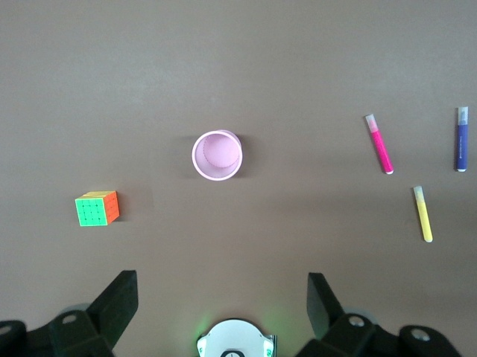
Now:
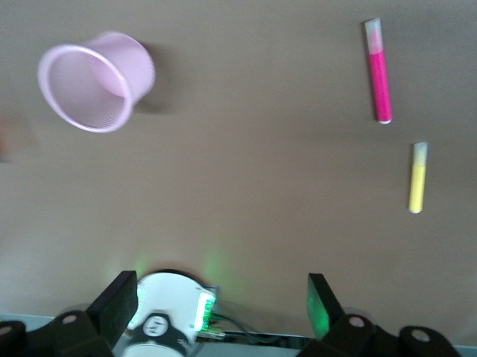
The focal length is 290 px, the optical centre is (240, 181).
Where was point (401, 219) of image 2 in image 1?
[420, 248]
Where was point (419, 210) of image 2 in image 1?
[431, 239]
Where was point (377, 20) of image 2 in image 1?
[372, 114]
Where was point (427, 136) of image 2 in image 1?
[420, 181]
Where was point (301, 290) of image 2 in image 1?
hidden
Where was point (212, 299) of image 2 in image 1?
[272, 348]
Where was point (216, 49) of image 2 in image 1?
[280, 135]
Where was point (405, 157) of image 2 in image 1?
[409, 197]
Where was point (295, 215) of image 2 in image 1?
[338, 251]
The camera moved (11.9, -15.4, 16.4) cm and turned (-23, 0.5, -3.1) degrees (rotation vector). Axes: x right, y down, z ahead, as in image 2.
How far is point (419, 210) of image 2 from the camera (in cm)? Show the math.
Same point in image 1: (431, 239)
Lens distortion: small
Without the rotation = (431, 239) rotated by (23, -0.5, 3.1) degrees = (426, 131)
Parallax in y = 131 − 210 = -79 px
Pixels from centre = 131 − 181 = -50 px
Depth = (focal length × move down − pixels from centre × move ahead) / parallax = (290 × (-15.4) − (-50) × 16.4) / (-79) = (-4466 − (-820)) / (-79) = -3646 / (-79) = 46.2 cm
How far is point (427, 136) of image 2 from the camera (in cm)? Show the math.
Same point in image 1: (420, 181)
Lens distortion: small
Without the rotation = (420, 181) rotated by (23, -0.5, 3.1) degrees = (433, 69)
Parallax in y = 69 − 136 = -67 px
Pixels from centre = 69 − 181 = -112 px
Depth = (focal length × move down − pixels from centre × move ahead) / parallax = (290 × (-15.4) − (-112) × 16.4) / (-67) = (-4466 − (-1836.8)) / (-67) = -2629.2 / (-67) = 39.2 cm
